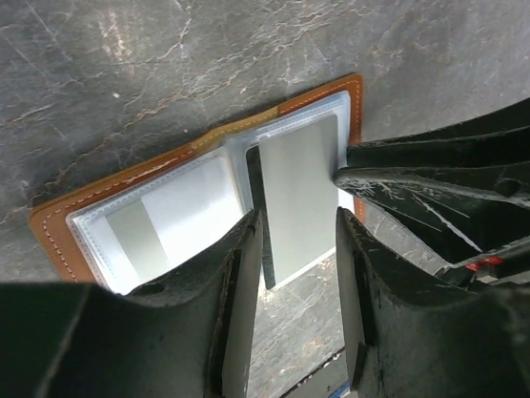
- Along the approach axis, how far is the pale grey plastic card @ column 297, row 164 ahead of the jaws? Use centimetres. Roughly is fine. Digits only.
= 4
- Say whether the brown leather-like bifold card holder @ column 50, row 226 is left of the gripper. Reply YES or NO.
= YES.
